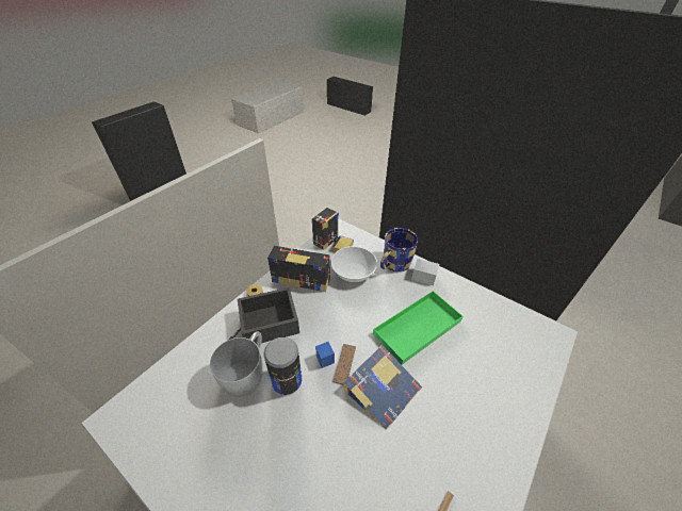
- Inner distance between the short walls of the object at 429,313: 19.9 centimetres
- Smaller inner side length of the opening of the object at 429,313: 9.7 centimetres
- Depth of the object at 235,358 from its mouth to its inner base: 8.0 centimetres
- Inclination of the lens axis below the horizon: 44°
